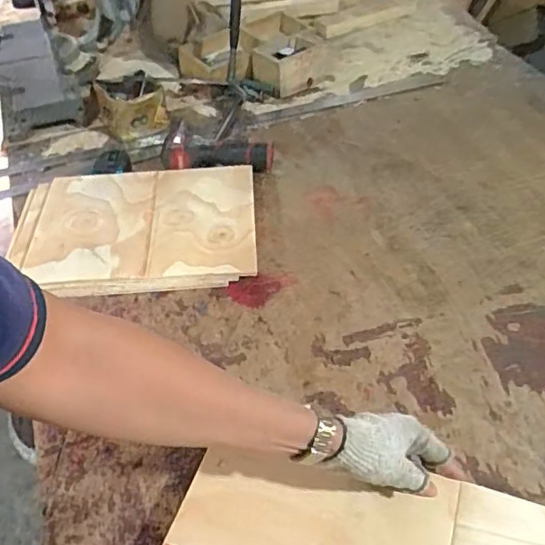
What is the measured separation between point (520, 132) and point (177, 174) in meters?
0.59

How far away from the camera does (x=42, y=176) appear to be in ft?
3.33

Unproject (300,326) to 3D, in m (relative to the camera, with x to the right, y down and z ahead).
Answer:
(0.037, 0.074, 0.748)

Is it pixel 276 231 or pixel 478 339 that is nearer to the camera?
pixel 478 339

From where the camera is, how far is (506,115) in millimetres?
1014

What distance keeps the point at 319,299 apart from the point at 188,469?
296 millimetres

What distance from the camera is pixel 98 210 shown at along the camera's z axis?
90.7 cm

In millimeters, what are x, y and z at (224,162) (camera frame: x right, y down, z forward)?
(-84, -187, 975)

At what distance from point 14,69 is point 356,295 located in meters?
0.88

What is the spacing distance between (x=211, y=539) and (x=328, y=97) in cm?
87.4

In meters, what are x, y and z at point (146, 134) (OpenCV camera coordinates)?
(-0.242, -0.262, 1.080)

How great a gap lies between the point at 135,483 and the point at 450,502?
33.5cm

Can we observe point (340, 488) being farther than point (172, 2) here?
No

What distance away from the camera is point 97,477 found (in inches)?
24.02

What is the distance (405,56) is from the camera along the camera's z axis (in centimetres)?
119.9

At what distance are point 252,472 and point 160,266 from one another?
0.35m

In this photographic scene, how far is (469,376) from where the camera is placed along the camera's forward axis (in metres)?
0.68

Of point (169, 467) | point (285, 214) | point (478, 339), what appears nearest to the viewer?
point (169, 467)

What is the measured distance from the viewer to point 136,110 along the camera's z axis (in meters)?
1.06

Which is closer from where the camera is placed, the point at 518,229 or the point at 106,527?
the point at 106,527

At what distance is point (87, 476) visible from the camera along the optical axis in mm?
611

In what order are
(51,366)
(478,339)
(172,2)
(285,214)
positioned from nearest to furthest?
(51,366), (478,339), (285,214), (172,2)

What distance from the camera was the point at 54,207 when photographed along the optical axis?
36.69 inches
